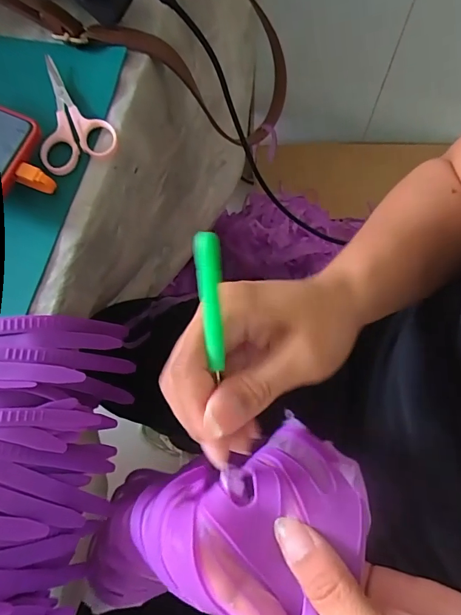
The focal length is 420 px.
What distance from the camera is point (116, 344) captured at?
12.58 inches

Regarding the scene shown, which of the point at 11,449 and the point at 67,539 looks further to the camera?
the point at 67,539

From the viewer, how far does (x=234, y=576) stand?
0.179 metres

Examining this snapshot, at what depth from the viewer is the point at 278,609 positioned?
0.179 meters

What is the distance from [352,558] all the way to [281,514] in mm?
35

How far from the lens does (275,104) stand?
497 millimetres

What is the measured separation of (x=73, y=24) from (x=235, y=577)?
41.4cm

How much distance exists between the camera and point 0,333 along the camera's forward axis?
276 millimetres

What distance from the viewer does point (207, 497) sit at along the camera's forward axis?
0.194m

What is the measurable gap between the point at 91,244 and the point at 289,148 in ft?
2.328

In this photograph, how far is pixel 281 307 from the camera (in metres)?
0.203

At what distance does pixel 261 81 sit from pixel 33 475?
0.821m

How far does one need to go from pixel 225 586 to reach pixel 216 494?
36 millimetres

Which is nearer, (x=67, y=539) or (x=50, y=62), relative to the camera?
(x=67, y=539)

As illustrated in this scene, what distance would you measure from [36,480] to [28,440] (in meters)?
0.026

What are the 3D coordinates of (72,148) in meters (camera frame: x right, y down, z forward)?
(-0.123, -0.123, 0.325)

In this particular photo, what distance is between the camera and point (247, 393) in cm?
18.9

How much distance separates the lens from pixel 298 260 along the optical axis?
28.64 inches

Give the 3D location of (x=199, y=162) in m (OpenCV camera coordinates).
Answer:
(-0.045, -0.210, 0.608)

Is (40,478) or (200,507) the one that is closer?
(200,507)

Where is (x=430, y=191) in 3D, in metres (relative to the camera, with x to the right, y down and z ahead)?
(0.154, -0.089, 0.324)

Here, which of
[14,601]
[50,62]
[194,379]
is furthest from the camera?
[50,62]

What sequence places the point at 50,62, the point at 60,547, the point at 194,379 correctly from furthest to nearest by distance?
the point at 50,62
the point at 60,547
the point at 194,379
